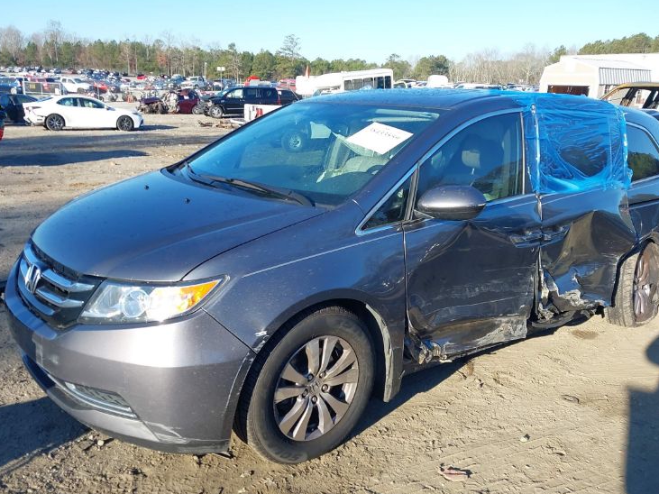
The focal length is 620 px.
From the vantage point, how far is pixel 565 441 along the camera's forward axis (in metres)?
3.50

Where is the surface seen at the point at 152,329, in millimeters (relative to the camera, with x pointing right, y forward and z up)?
(-746, 2591, -348)

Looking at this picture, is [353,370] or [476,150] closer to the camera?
[353,370]

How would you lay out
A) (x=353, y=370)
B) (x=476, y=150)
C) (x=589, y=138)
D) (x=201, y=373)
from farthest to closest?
1. (x=589, y=138)
2. (x=476, y=150)
3. (x=353, y=370)
4. (x=201, y=373)

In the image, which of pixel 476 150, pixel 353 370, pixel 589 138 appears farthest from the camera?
pixel 589 138

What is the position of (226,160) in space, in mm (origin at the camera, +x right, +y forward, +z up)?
(-686, 4127, 579)

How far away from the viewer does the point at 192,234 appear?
2906 mm

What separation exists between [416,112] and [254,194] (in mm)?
1155

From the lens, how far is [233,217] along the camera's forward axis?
3083mm

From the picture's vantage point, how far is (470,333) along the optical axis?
148 inches

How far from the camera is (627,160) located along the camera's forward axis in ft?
16.4

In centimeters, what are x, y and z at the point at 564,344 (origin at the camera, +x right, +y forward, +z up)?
(184, 488, -77)

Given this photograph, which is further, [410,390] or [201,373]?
[410,390]

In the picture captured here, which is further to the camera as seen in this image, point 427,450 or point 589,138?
point 589,138

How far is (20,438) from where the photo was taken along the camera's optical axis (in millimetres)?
3148

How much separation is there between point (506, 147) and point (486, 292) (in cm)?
97

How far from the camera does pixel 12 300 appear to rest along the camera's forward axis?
3165 millimetres

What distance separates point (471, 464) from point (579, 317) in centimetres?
221

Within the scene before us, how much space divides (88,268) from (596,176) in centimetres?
364

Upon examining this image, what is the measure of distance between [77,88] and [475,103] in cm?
5360

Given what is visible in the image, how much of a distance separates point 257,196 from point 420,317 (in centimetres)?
112

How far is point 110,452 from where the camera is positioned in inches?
123

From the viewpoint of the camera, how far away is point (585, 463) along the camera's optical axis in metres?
3.30
